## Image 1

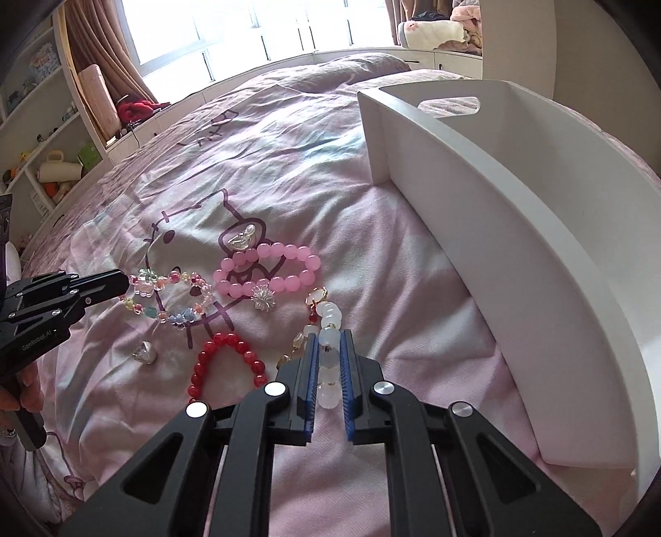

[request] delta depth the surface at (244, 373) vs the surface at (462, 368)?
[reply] ~1.1 inches.
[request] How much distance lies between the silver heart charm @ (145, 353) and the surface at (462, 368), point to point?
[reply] ~9.3 inches.
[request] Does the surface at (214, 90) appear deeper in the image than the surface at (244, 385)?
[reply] Yes.
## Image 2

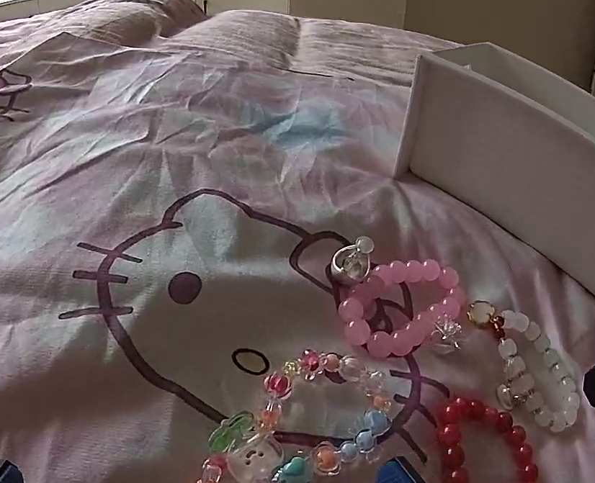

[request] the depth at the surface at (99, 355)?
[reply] ~5.6 inches.
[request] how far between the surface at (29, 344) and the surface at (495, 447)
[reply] ~8.0 inches.
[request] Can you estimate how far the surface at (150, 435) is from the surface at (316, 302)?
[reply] ~3.9 inches.
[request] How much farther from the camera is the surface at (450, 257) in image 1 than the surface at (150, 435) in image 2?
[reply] 1.7 inches.
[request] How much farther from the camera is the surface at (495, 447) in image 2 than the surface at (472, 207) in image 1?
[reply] 2.5 inches.
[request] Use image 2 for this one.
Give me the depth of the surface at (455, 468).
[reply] ~6.1 inches.
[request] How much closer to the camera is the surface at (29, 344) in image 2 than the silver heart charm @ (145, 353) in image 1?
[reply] 1.0 inches.
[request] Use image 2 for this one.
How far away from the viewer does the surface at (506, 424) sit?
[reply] ~7.1 inches.
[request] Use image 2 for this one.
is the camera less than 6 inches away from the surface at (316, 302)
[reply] No.
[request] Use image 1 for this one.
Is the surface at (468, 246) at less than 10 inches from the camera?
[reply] Yes.
